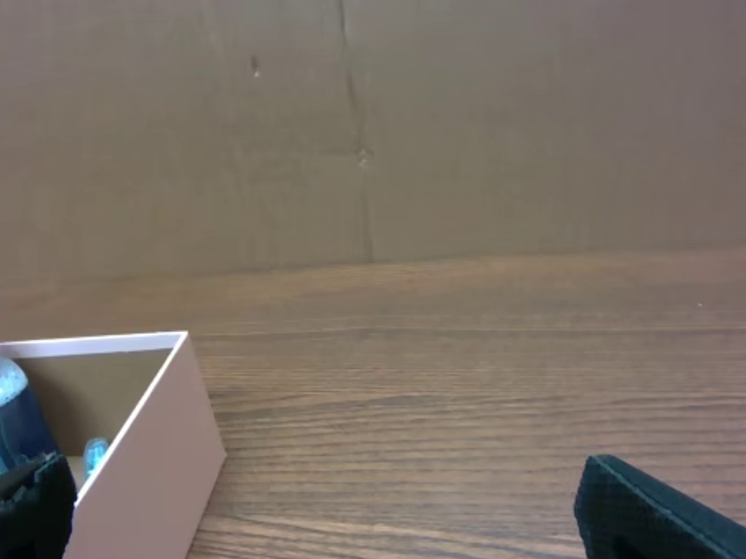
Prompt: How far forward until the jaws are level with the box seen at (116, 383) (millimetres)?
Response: 227 mm along the approach axis.

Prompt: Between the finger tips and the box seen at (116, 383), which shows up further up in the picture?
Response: The box seen at (116, 383) is further up in the picture.

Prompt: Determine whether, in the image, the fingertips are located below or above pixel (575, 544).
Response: The fingertips appear above pixel (575, 544) in the image.

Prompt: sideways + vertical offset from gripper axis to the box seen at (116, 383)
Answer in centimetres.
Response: In the gripper frame, pointing the fingers straight at the box seen at (116, 383) calls for a shift of 13.7 cm to the left and 13.3 cm down.

